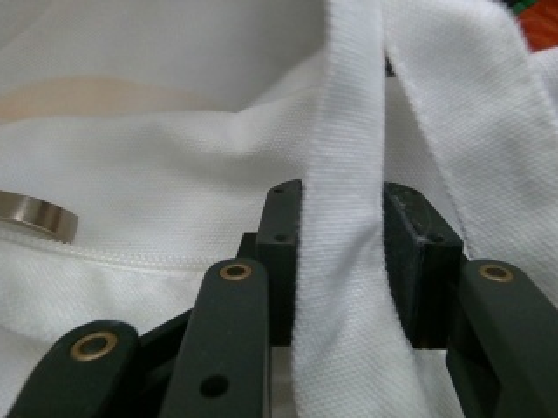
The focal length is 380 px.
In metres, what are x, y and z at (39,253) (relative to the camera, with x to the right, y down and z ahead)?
(-0.072, 0.013, 0.118)

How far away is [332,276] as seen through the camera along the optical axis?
82mm

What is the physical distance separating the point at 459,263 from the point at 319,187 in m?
0.03

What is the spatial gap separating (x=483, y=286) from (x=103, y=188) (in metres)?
0.12

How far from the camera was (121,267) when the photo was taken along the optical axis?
0.12 meters

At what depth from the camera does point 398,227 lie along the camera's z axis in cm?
8.4

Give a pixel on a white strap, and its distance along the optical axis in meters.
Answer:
(339,105), 0.088 meters

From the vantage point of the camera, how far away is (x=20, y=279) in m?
0.11

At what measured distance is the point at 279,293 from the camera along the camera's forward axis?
0.261 feet

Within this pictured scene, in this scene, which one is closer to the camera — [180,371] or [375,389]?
[180,371]

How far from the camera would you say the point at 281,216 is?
3.48 inches

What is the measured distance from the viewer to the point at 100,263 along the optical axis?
11.7 centimetres

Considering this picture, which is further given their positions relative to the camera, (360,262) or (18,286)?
(18,286)

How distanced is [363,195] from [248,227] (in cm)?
4.5

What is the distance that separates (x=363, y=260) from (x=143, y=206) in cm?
7.9

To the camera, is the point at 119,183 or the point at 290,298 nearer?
the point at 290,298

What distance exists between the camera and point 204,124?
13.5 cm

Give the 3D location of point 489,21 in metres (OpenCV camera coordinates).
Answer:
(0.050, -0.045, 0.087)
